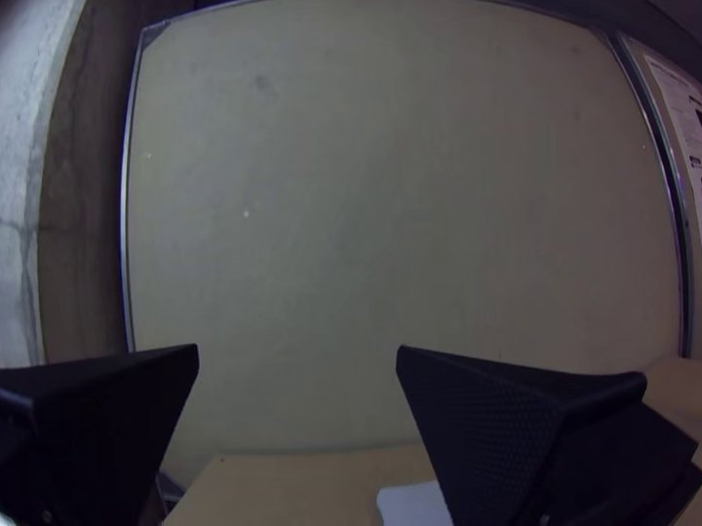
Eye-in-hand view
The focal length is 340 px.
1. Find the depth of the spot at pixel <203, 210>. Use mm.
609
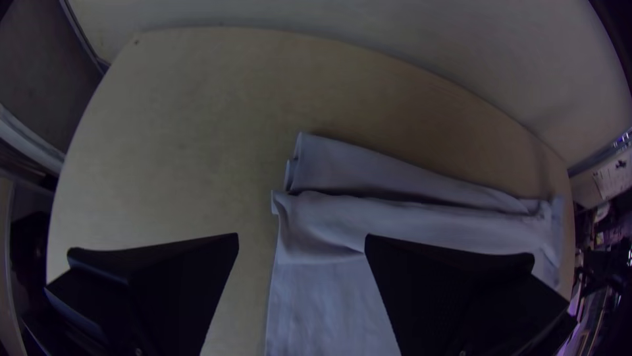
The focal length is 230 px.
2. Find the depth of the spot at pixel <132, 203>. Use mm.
173
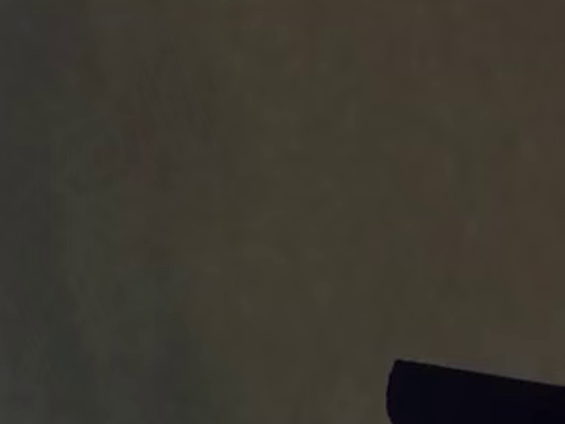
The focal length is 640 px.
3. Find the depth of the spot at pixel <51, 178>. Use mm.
306
